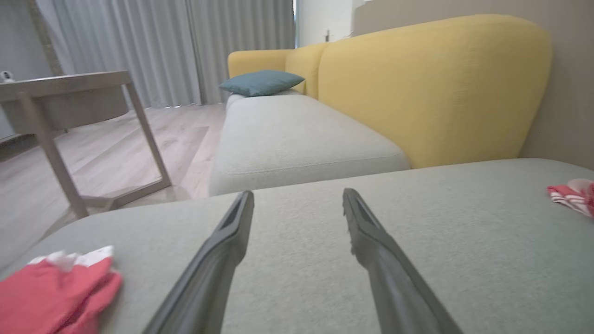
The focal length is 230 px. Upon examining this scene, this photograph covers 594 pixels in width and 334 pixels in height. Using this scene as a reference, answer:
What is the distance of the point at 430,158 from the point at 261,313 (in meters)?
0.625

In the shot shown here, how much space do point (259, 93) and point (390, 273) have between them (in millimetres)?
1610

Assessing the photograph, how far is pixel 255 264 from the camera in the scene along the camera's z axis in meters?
0.247

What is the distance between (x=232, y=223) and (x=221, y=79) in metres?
3.737

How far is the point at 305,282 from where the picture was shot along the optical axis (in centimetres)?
22.3

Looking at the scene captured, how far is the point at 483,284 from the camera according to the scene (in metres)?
0.210

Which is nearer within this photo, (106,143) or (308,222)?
(308,222)

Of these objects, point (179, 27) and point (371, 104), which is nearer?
point (371, 104)

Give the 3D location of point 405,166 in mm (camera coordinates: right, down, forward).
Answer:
(318, -30, 663)

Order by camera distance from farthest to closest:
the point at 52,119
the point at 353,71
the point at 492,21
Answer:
1. the point at 353,71
2. the point at 52,119
3. the point at 492,21

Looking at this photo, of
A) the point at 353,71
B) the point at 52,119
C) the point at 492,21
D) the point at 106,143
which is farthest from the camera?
the point at 106,143

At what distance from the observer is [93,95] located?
731mm

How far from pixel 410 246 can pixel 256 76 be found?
1.708m

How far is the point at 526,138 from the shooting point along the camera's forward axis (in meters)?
0.640

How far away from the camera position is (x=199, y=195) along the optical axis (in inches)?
43.82

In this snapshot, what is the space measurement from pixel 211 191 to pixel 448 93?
656 mm

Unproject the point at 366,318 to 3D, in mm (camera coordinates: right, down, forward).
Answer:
(59, 121, 190)

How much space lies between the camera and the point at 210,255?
68mm

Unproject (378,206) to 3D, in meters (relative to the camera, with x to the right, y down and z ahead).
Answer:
(0.120, 0.044, 0.332)

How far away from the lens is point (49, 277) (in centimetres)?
19.3

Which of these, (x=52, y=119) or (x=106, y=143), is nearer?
(x=52, y=119)

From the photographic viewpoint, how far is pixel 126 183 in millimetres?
1244

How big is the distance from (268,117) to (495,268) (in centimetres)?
82.3
